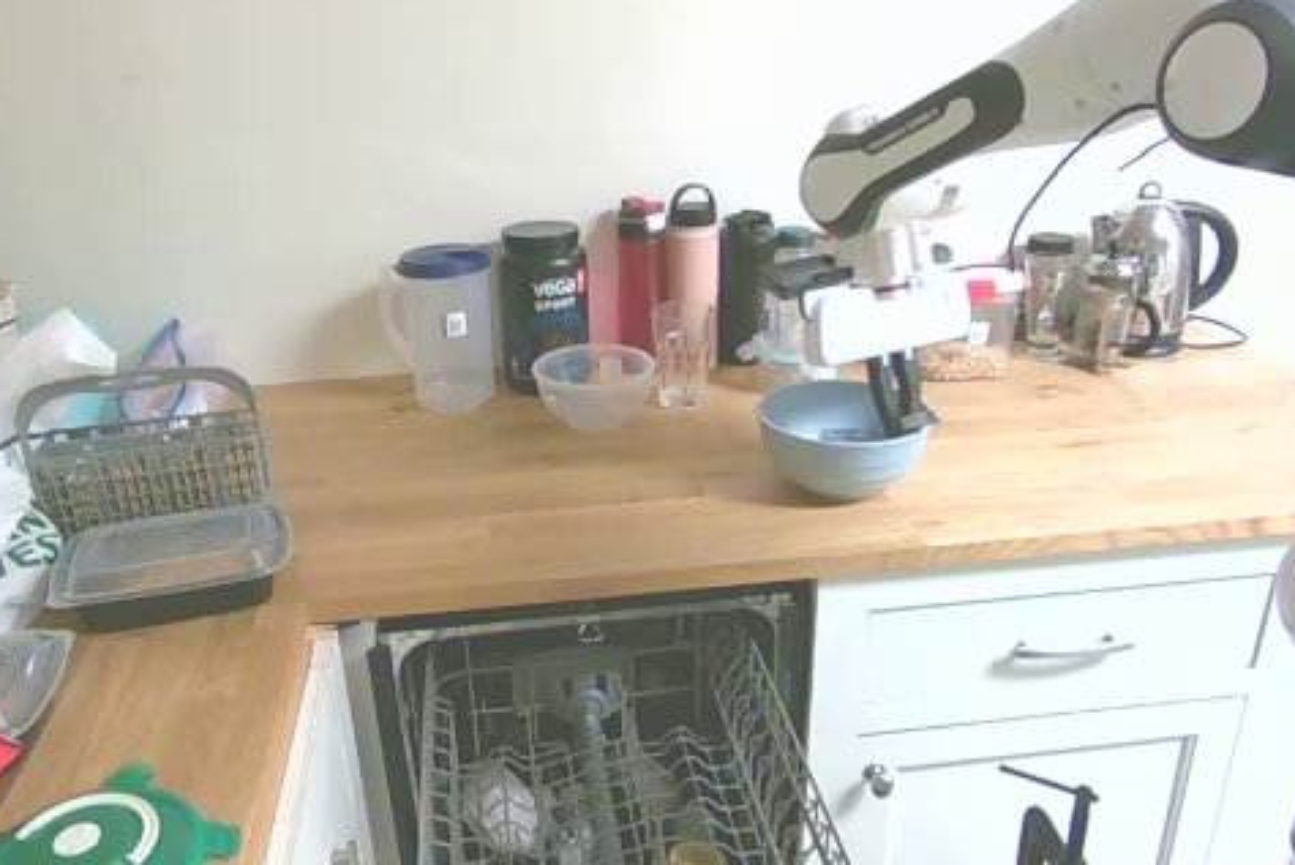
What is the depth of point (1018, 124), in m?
0.851
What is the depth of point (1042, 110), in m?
0.839
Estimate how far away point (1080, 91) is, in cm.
81.6
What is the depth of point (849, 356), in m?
1.126
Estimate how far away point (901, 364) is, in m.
1.162
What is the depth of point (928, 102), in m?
0.901
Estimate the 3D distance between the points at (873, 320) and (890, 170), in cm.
22.3
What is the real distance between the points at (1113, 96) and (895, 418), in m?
0.428
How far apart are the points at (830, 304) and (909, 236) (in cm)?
10.8
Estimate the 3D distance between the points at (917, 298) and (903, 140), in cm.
26.9
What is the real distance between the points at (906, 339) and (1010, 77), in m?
0.356
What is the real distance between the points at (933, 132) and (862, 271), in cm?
23.6
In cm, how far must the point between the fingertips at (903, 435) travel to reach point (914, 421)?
2.0
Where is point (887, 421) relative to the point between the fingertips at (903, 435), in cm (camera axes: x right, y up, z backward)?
-1.9, 1.5, 0.3
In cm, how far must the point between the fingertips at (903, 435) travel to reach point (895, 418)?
2.9
